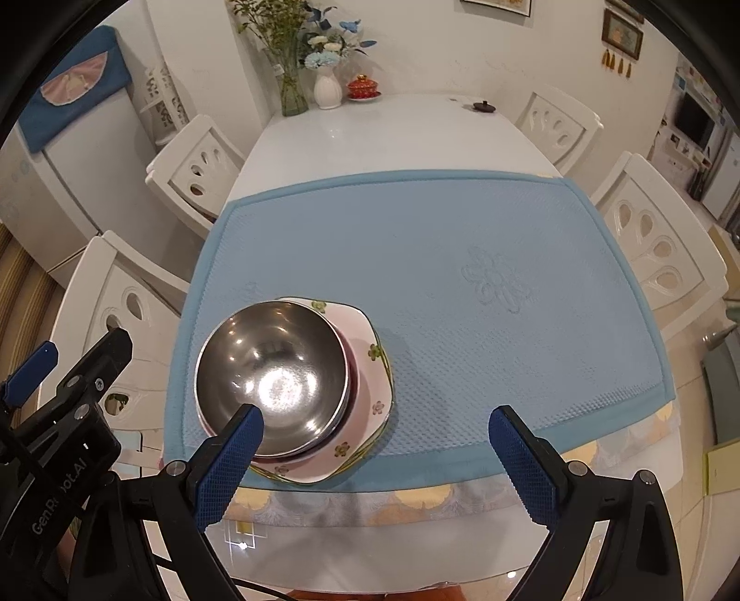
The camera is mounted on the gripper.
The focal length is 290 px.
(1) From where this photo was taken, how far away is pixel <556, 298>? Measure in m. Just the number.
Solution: 0.331
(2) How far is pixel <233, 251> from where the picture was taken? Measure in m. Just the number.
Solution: 0.413
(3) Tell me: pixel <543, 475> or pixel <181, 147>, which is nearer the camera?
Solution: pixel <543, 475>
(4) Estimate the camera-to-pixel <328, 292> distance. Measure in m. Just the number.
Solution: 0.360
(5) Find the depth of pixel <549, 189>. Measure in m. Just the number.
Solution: 0.437
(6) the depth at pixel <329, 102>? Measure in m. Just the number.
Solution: 0.701
